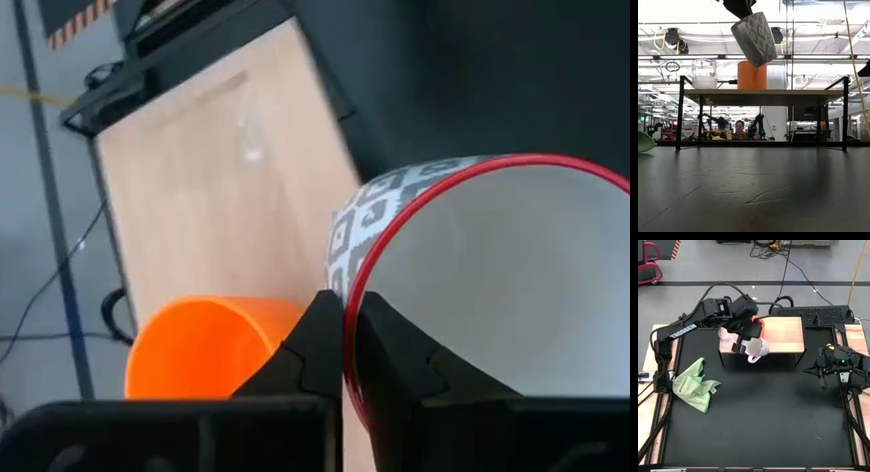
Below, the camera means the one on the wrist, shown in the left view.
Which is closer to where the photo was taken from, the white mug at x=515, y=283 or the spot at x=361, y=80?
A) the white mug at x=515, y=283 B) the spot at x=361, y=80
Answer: A
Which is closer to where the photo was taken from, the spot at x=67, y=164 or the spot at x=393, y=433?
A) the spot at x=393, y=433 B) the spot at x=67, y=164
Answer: A
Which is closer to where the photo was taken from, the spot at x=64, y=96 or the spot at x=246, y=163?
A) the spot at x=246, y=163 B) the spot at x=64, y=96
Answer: A
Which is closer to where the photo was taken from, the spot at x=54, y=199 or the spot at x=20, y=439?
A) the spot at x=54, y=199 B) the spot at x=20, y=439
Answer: B
